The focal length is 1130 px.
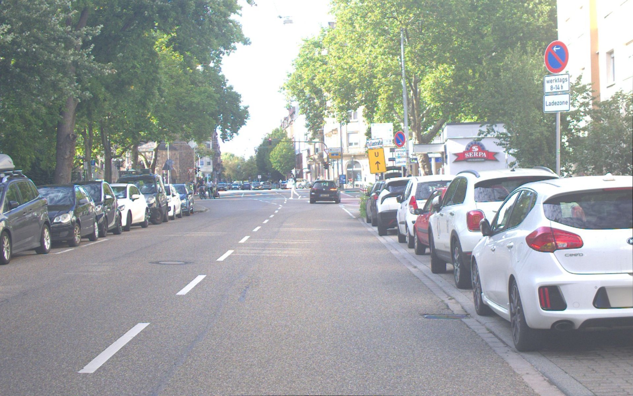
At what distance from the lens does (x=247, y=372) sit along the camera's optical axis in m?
8.66

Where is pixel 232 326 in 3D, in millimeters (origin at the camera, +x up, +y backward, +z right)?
(-1340, -11529, -835)

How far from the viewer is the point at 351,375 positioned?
872 cm

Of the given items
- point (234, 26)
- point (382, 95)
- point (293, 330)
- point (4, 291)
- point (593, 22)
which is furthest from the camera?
point (382, 95)

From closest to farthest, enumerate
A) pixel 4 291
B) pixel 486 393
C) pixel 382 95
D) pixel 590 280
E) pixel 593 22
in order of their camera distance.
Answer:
pixel 486 393 < pixel 590 280 < pixel 4 291 < pixel 593 22 < pixel 382 95

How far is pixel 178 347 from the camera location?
32.7 ft

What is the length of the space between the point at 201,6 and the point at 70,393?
3789cm

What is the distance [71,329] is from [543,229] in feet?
15.5

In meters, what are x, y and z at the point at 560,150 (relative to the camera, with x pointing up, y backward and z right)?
(1.62, -42.54, 9.27)

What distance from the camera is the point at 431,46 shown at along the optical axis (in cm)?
7346

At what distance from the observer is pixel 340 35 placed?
79.5 m

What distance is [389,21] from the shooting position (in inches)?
2905

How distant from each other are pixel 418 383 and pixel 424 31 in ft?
221

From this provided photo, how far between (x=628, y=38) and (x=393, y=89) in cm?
3169

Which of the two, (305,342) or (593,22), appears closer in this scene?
(305,342)

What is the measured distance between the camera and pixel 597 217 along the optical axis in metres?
9.16

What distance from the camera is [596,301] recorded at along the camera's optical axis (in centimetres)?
901

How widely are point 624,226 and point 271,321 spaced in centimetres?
424

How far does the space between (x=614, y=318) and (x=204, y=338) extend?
3.80 meters

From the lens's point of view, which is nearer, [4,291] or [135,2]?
[4,291]

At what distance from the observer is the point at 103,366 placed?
29.4 ft

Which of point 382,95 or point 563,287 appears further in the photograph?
point 382,95

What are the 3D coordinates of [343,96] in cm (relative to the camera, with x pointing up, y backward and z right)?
(648, -7595, 193)
